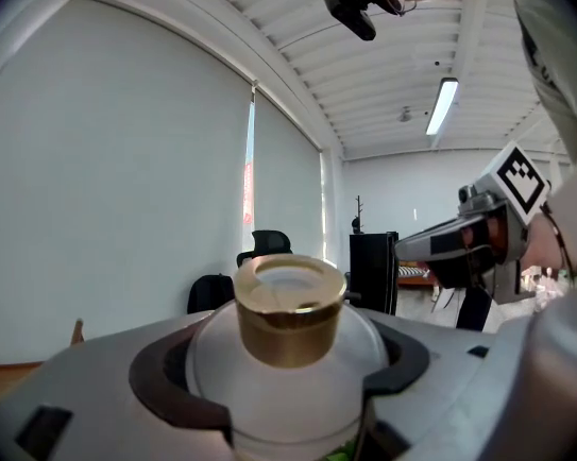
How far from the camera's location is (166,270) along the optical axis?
755 millimetres

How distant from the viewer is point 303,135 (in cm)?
234.8

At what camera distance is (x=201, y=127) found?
930mm

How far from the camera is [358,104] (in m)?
2.053

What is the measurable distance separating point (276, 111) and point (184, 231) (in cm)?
178.8

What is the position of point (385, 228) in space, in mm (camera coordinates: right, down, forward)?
(2183, -39, 3317)

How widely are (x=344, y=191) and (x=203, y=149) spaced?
329.1cm

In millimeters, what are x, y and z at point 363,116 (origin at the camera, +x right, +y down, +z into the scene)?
(1323, -2004, 2324)

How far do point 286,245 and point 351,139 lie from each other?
3.185 metres

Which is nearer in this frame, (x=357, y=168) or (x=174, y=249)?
(x=174, y=249)

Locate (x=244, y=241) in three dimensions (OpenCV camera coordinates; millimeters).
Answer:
(-361, 93, 1300)

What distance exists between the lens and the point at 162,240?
74.7 cm

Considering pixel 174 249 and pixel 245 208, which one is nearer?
pixel 174 249

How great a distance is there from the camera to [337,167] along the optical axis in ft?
10.447

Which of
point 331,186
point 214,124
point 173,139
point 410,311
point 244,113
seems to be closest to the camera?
point 173,139

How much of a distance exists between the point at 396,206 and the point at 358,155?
1.496 metres

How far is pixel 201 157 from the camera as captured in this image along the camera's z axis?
0.953 meters

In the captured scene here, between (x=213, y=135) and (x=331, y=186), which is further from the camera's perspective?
(x=331, y=186)

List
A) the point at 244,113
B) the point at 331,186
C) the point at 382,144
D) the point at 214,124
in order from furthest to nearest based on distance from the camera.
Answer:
the point at 382,144 → the point at 331,186 → the point at 244,113 → the point at 214,124

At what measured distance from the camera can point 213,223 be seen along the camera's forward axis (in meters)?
1.044

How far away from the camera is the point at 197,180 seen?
93.5 cm

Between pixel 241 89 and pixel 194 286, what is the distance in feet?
5.718

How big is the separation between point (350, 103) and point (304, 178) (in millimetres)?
1455
